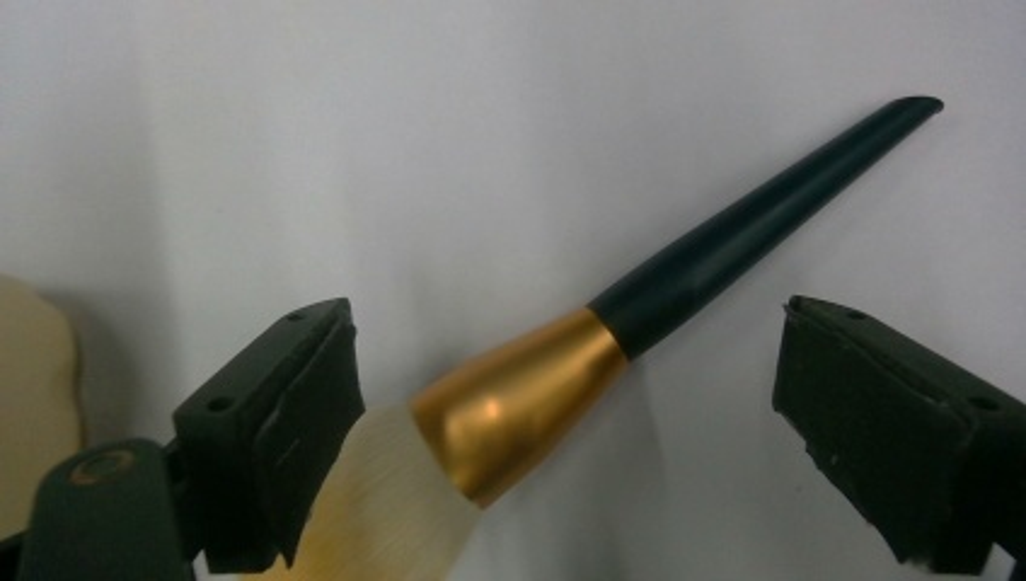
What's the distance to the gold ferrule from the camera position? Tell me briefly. About 11.2 centimeters from the camera.
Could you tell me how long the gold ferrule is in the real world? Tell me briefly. Looks like 4.5 centimeters.
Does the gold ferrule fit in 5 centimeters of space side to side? yep
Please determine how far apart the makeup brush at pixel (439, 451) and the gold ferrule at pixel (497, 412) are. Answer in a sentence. My estimate is 1.4 centimeters.
